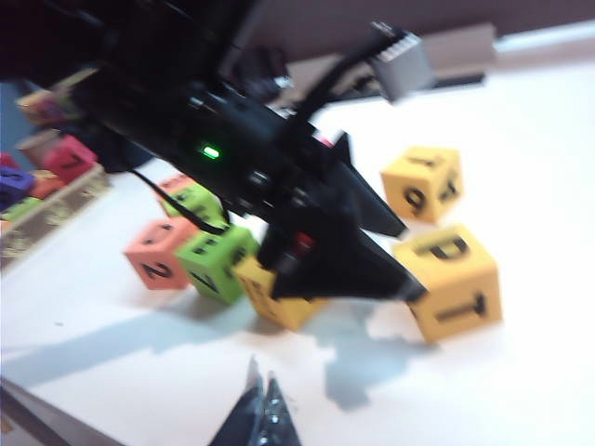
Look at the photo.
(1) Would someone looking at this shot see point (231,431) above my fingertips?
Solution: no
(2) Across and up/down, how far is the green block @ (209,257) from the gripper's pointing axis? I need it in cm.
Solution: 7.2 left and 12.5 down
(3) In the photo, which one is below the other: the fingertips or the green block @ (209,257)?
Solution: the fingertips
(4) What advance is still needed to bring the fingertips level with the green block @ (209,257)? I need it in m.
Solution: 0.217
